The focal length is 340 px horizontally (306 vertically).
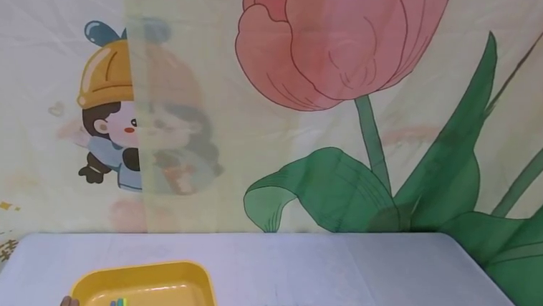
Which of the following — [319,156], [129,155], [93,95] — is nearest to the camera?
[93,95]

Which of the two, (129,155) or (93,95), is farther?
(129,155)

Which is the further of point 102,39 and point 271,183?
point 271,183

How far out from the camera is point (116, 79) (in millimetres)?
514

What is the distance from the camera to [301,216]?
78.4cm

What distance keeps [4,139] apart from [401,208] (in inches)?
32.05

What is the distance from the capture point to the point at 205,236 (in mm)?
770

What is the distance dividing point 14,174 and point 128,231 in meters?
0.278

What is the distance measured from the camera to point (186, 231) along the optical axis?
759 millimetres

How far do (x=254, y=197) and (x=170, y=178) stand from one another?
183 millimetres

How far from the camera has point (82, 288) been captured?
0.533 meters

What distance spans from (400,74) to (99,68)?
46.9cm

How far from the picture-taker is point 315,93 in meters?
0.591

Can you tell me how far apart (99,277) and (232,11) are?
0.528 metres

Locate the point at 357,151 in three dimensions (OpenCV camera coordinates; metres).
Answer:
(0.156, -0.003, 0.677)

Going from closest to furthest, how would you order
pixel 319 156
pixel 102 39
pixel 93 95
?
pixel 102 39 → pixel 93 95 → pixel 319 156

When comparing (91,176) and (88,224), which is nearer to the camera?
(91,176)

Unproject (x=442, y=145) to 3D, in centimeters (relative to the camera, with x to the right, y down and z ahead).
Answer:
(30.8, -1.4, 70.5)

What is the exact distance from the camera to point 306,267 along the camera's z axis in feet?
2.406

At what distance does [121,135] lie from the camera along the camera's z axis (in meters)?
0.574

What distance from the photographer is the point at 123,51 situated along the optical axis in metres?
0.486

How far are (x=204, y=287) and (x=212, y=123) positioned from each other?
0.333 metres

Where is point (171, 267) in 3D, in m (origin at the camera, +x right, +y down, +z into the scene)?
(-0.180, 0.235, 0.588)
